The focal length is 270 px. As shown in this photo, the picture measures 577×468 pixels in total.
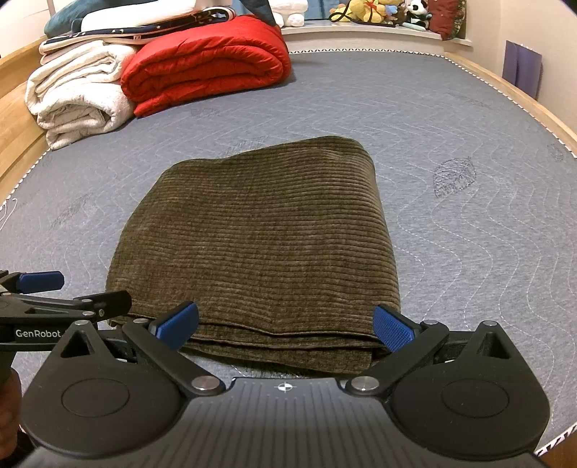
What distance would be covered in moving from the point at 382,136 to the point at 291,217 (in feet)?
1.04

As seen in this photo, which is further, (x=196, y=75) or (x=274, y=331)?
(x=196, y=75)

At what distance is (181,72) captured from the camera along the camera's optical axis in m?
0.70

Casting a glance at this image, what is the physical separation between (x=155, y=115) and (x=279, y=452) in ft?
3.27

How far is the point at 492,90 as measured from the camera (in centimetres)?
66.3

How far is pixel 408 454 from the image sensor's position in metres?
0.03

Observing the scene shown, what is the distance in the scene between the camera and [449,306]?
0.778 feet

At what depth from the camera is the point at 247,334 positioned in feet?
0.68

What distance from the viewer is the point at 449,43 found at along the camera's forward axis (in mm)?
924

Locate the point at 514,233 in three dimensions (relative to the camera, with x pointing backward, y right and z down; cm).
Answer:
(-27.5, 31.2, -1.3)

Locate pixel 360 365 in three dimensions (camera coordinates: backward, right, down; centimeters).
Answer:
(-19.5, 5.8, 9.8)

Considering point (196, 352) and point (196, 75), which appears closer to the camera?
point (196, 352)

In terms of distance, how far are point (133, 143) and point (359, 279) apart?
0.72 metres

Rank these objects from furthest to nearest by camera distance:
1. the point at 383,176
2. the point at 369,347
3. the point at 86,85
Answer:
the point at 86,85
the point at 383,176
the point at 369,347

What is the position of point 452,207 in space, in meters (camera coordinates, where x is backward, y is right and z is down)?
(-0.325, 0.230, -0.051)

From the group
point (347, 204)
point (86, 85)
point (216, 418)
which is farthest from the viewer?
point (86, 85)

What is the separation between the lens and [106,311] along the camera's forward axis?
0.14m

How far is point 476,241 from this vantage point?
281 millimetres

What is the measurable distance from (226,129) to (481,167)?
54.2 centimetres

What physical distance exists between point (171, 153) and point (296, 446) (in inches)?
24.23

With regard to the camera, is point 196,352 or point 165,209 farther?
point 165,209

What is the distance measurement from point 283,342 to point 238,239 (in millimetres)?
117

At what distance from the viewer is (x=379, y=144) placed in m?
0.45
